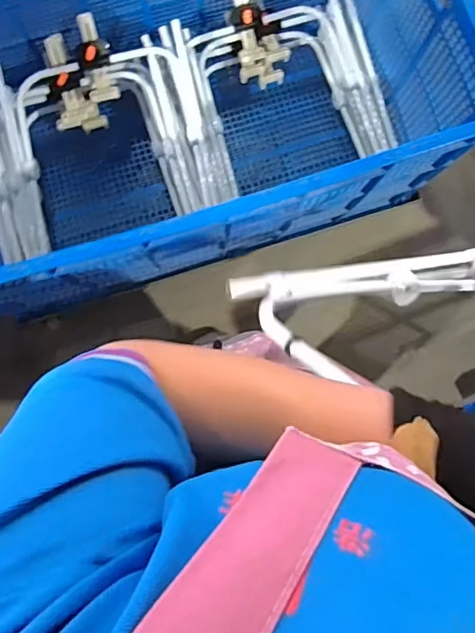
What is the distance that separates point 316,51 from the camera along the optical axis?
1.33 meters

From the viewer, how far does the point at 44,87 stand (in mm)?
1175

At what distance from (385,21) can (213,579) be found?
1270 mm

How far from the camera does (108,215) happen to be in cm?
138.2

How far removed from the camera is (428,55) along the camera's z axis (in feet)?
3.26

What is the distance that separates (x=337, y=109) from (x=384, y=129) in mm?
163

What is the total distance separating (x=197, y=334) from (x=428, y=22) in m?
0.95

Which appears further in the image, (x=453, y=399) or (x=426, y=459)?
(x=453, y=399)

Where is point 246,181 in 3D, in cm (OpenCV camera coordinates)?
(2.3, -37.6, 136.7)

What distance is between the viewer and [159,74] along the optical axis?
1165 millimetres

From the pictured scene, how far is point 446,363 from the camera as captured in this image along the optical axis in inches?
57.63

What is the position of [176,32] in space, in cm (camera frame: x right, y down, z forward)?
(-14.0, -65.3, 107.8)

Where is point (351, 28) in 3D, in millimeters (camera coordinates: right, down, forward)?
(292, -736, 1205)

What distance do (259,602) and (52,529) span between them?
84 millimetres

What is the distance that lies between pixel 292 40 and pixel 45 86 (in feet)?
2.20

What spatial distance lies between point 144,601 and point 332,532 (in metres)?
0.07

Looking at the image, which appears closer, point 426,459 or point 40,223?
point 426,459

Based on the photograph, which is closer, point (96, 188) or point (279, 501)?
point (279, 501)

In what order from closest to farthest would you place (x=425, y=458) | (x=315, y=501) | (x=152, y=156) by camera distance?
(x=315, y=501) < (x=425, y=458) < (x=152, y=156)

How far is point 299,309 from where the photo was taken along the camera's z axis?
1396 millimetres

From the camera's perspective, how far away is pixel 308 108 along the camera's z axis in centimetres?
138.4

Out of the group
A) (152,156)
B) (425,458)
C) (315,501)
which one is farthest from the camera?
(152,156)

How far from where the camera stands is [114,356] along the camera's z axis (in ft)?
1.06
